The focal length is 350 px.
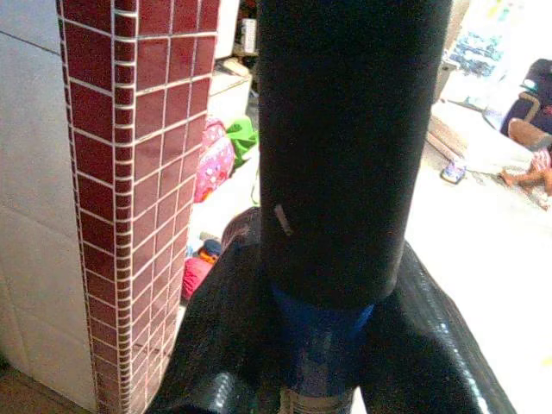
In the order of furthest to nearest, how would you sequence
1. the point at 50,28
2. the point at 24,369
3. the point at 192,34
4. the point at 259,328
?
the point at 24,369
the point at 192,34
the point at 50,28
the point at 259,328

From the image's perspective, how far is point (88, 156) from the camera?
1.080 ft

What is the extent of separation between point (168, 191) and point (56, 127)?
133 millimetres

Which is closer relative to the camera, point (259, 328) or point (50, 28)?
point (259, 328)

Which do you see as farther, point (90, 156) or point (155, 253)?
point (155, 253)

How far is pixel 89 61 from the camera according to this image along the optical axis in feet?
0.91

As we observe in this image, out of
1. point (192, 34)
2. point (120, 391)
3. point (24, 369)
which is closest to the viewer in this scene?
point (192, 34)

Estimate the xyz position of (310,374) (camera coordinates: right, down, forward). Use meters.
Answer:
(0.007, 0.033, 0.067)

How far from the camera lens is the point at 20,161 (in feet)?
1.25

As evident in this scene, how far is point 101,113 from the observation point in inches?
11.77

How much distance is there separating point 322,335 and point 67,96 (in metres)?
0.33

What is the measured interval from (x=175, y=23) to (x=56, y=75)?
4.37 inches

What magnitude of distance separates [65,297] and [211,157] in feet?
1.35

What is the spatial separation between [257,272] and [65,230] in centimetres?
41.9

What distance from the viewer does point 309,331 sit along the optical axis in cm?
6.1

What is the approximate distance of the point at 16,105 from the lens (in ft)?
1.11

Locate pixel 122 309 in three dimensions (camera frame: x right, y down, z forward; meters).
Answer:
(-0.190, 0.135, 0.438)

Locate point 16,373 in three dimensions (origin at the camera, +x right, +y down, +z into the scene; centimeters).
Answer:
(-55.1, 36.9, 75.4)

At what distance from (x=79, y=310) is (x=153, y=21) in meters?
0.40

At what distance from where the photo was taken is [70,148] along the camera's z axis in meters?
0.34

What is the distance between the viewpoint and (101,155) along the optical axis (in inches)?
12.68

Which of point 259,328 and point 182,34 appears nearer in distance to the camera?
point 259,328

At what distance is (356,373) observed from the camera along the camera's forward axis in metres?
0.07
